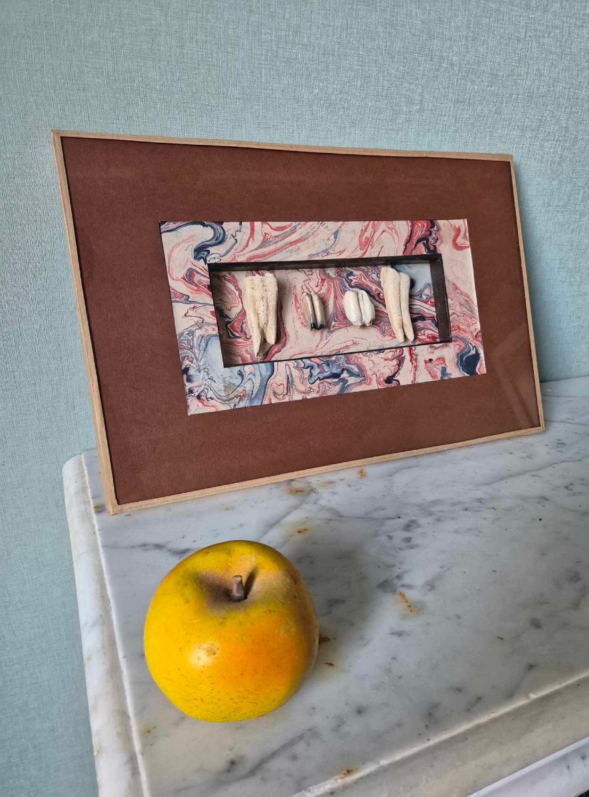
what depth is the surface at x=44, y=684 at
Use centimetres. around 48.9 cm
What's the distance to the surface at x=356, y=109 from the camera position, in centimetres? around 52.0 cm
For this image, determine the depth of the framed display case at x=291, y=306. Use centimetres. around 48.0 cm
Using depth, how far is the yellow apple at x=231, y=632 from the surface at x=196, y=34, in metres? around 0.398 m
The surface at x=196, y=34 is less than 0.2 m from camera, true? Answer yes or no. no
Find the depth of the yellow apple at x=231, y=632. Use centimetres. around 25.4 cm
